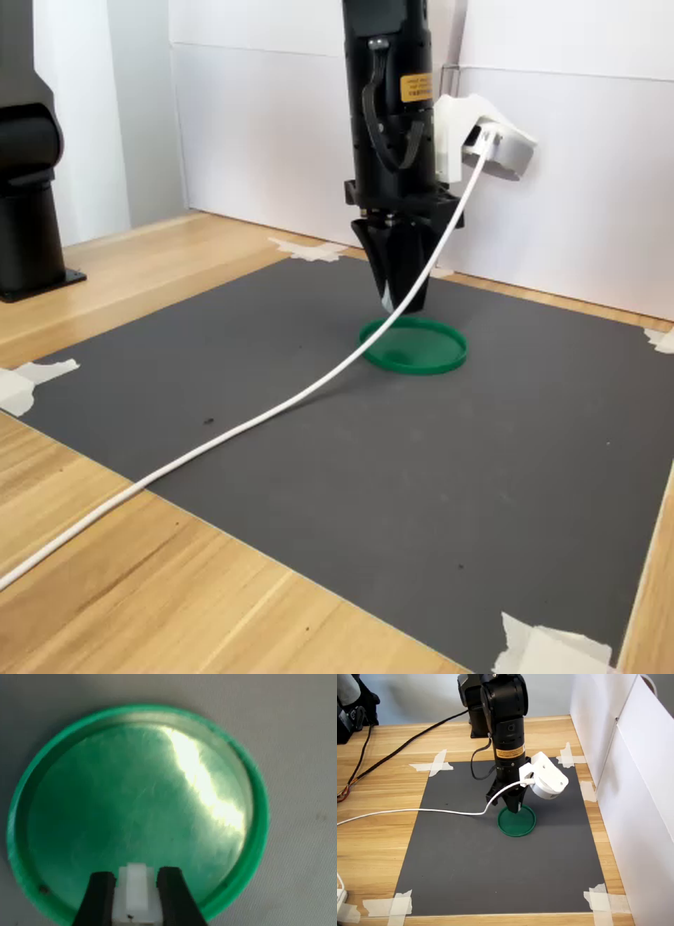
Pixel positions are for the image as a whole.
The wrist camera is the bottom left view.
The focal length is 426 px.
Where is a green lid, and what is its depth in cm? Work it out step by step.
Location: (135, 808)
Edge pixels: (8, 821), (268, 807)
Size in the image = √((268 − 8)² + (821 − 807)²) = 260 px
Real size ≈ 8.8 cm
Depth = focal length × real size ÷ size in the image = 426 × 8.8 ÷ 260 = 14.4 cm
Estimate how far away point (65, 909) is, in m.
0.155
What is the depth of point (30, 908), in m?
0.159
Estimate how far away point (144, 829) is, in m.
0.149
